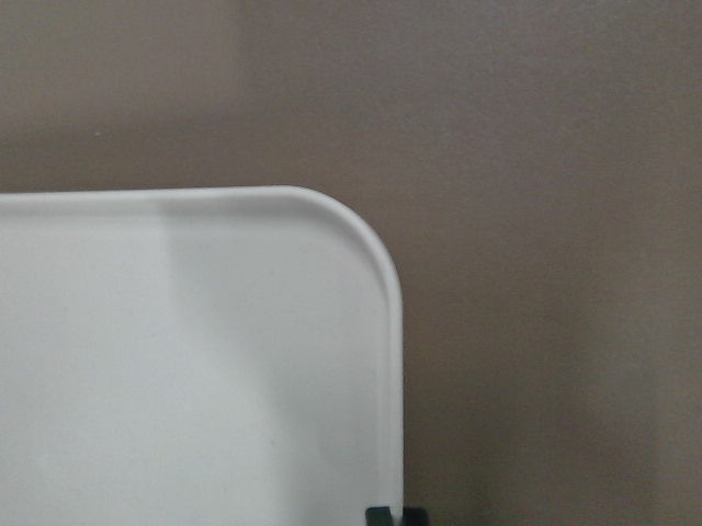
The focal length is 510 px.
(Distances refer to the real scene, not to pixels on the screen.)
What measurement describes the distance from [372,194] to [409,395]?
8.3cm

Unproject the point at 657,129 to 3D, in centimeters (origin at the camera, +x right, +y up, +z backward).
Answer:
(10.1, 4.4, -16.8)

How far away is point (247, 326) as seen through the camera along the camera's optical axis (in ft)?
0.641

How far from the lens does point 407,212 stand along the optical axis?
0.640ft

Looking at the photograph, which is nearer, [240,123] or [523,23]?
[523,23]

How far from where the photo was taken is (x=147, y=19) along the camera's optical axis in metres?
0.208

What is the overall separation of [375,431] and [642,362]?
9.9 centimetres

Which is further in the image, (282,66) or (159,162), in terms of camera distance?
(159,162)

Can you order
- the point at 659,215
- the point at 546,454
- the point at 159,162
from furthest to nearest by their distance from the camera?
1. the point at 159,162
2. the point at 546,454
3. the point at 659,215

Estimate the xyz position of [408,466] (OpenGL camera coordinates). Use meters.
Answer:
(0.024, -0.086, -0.213)

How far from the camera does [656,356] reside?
0.180 meters

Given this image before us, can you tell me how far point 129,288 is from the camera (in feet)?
0.667

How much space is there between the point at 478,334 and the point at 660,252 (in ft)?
0.225

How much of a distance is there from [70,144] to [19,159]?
1.22 inches

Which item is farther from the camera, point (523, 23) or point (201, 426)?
point (201, 426)

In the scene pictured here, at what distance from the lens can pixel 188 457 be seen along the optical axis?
19.8 centimetres

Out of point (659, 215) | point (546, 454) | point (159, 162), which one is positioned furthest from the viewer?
point (159, 162)

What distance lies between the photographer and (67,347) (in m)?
0.208

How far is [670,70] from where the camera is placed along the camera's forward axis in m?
0.164

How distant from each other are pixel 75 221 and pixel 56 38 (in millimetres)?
84

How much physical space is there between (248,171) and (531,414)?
0.486ft

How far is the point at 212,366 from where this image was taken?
0.197 meters

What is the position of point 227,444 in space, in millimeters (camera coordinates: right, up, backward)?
(-48, -71, -195)
